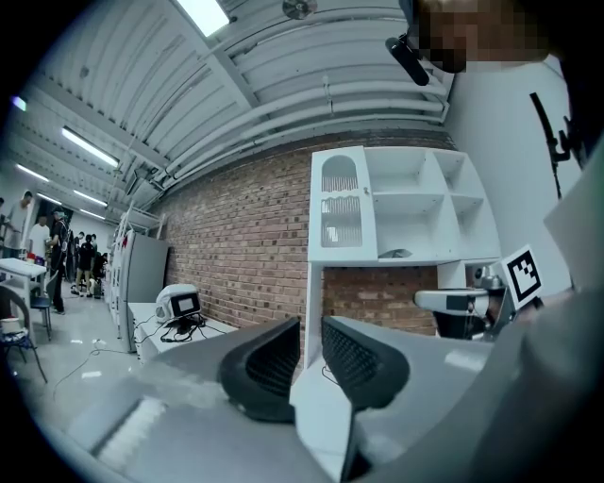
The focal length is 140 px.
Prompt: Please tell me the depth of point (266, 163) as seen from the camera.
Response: 1.29 m

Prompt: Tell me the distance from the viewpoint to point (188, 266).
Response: 1.33 m

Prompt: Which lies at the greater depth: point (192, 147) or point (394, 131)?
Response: Point (192, 147)

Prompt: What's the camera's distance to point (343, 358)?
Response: 0.08 m

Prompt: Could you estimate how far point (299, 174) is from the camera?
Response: 1.13 m

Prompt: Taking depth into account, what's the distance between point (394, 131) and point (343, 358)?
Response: 1.61 m

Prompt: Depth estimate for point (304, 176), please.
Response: 1.10 m

